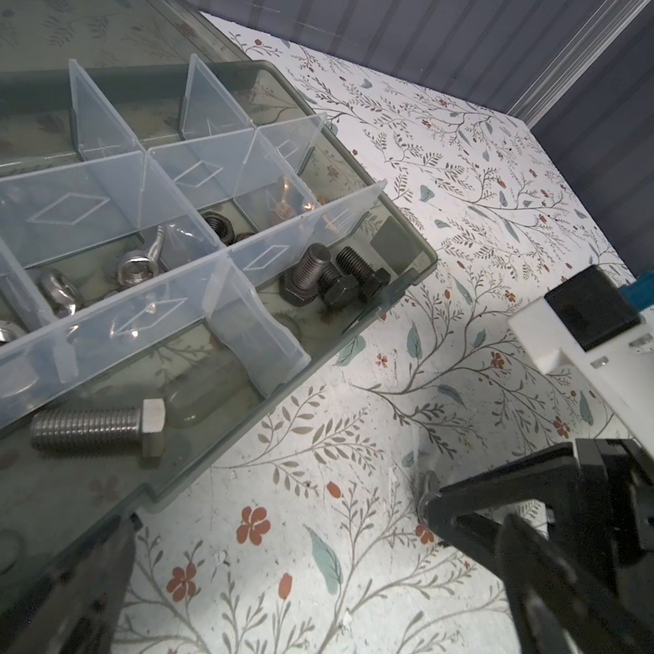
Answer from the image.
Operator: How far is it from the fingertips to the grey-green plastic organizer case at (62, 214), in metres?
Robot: Distance is 0.171 metres.
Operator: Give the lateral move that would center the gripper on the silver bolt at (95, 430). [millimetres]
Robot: From here, 89 millimetres to the left.
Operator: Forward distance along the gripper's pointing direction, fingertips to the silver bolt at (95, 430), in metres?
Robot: Estimated 0.053 metres.
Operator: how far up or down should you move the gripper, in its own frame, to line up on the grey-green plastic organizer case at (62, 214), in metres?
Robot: Move 0.055 metres up.
